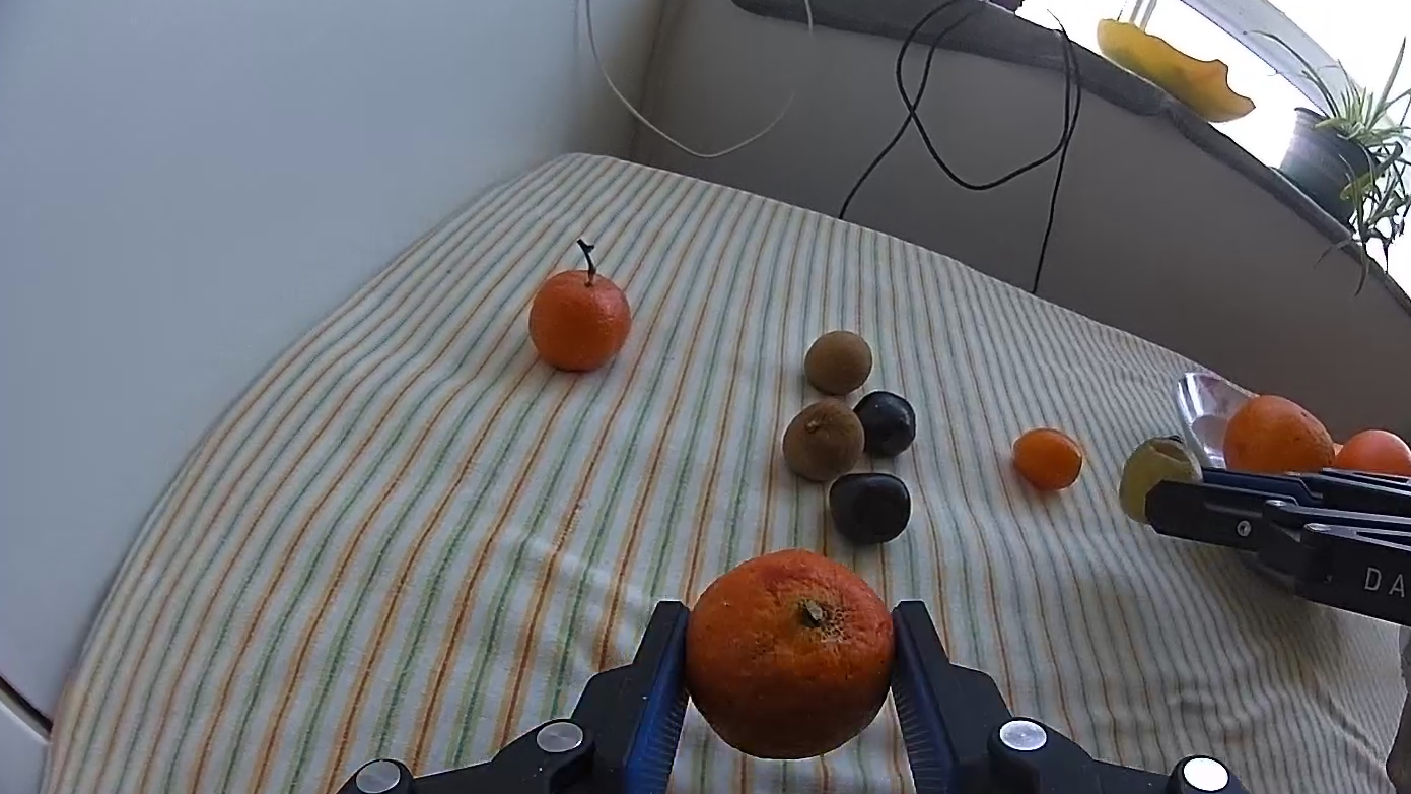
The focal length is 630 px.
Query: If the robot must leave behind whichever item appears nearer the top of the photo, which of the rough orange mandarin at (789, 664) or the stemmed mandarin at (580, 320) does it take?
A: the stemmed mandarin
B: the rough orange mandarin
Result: B
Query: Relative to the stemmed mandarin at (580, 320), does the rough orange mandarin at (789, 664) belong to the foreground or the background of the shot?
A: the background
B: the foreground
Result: B
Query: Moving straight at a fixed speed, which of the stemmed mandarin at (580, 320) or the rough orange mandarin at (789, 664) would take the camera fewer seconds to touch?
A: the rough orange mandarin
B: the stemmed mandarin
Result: A
